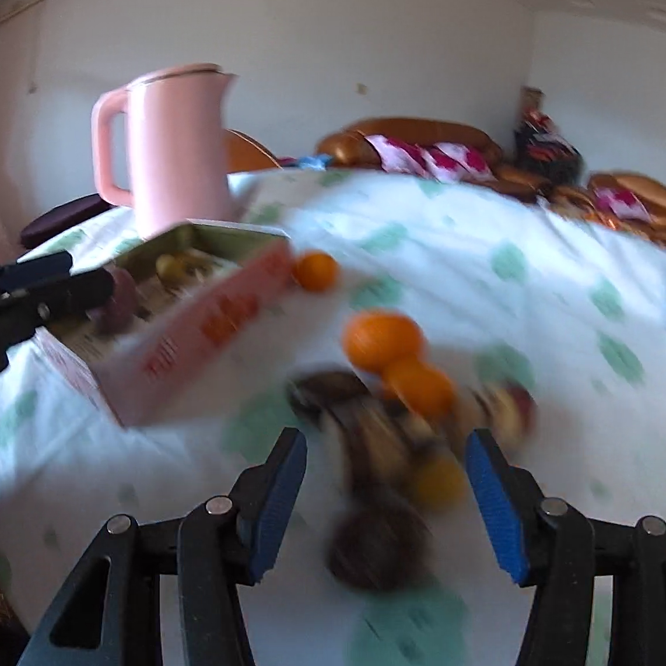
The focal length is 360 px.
> If this photo were rotated 90 degrees clockwise, would the orange at <378, 337> be above or below the pink kettle?
(A) above (B) below
B
> If every pixel's x is replaced by the image width minus x, which side of the pink kettle does the orange at <378, 337> land on, right or left?
(A) left (B) right
A
> When handing tools across in bottom-to-top image order, which of the pink kettle or the orange at <378, 337> passes over first?
(A) the pink kettle (B) the orange
B
> If the camera were focused on the pink kettle, would switching to the orange at <378, 337> mean focusing farther away?
(A) no (B) yes
A
> In a nearest-first ordering of the pink kettle and the orange at <378, 337> by distance from the camera, would placing the orange at <378, 337> first be wrong or correct?
(A) wrong (B) correct
B
> If the photo were a map with north at the top, would the pink kettle be south of the orange at <378, 337>?
(A) yes (B) no
B
